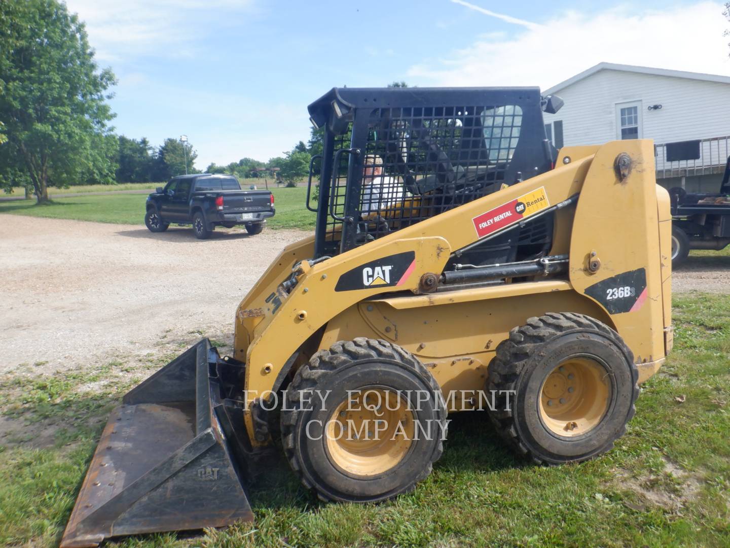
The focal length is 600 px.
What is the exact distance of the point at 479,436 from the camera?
4.10m

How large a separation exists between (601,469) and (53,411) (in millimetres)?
4258

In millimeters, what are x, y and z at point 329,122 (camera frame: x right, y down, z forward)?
(-248, -1049, 4141)

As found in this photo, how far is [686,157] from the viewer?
1734cm

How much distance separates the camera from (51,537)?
3.17 metres

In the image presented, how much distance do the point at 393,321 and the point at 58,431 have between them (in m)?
2.82

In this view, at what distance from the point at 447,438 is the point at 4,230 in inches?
825

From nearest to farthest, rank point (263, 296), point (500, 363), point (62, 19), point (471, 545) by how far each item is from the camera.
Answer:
point (471, 545), point (500, 363), point (263, 296), point (62, 19)

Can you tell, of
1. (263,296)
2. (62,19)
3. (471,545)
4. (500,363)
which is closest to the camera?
(471,545)

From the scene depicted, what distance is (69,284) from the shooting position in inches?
424

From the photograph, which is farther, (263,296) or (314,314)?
(263,296)

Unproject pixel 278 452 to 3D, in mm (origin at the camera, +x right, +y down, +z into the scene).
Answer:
(-578, 1192, 3998)

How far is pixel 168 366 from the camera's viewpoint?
4621 millimetres

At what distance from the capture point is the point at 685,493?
3.35 metres

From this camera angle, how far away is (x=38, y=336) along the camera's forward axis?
7363 millimetres

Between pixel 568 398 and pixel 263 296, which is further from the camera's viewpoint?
pixel 263 296

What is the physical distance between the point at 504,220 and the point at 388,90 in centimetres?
108

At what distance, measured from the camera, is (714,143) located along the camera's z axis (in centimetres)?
1995

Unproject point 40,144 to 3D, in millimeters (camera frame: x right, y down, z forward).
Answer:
(-17339, -6889, 31906)

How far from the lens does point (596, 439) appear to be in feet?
12.1

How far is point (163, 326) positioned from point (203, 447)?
4.88 metres

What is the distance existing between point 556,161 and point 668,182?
58.7 ft

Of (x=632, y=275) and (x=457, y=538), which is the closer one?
(x=457, y=538)
